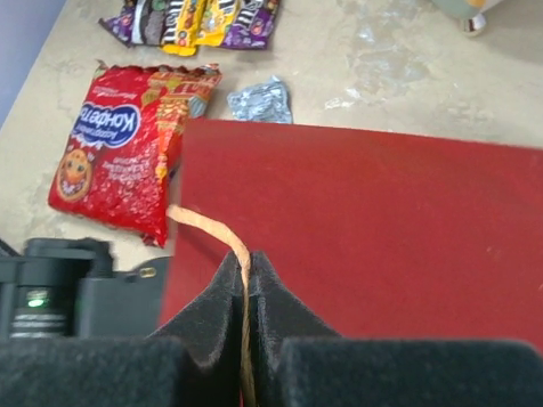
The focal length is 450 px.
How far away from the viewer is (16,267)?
0.797 ft

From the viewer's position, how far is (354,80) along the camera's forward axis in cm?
52.0

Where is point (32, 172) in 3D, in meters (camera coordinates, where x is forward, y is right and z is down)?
(0.688, -0.378, -0.049)

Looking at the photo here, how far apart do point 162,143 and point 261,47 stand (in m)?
0.17

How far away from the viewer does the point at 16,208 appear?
2.244 feet

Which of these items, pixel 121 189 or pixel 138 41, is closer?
pixel 121 189

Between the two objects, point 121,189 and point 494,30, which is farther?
point 121,189

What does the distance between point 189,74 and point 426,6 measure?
0.29 metres

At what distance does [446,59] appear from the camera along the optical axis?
0.49 m

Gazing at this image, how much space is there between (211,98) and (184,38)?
3.84 inches

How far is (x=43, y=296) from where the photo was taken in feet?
0.80

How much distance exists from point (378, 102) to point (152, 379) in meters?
0.50

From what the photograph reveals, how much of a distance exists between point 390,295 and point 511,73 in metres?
0.35

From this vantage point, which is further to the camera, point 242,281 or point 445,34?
point 445,34

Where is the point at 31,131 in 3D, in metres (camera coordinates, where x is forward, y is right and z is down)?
(0.711, -0.392, -0.117)

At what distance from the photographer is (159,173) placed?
52.1 cm

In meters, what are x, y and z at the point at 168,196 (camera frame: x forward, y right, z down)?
(0.533, -0.124, -0.008)

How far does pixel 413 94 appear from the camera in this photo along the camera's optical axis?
0.49m

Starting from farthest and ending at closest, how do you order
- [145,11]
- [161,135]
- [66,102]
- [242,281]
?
[66,102] > [145,11] > [161,135] > [242,281]

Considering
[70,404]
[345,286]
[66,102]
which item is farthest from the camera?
[66,102]

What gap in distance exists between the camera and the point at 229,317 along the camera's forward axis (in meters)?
0.09

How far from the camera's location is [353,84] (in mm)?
518

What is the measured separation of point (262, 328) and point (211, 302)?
19 mm
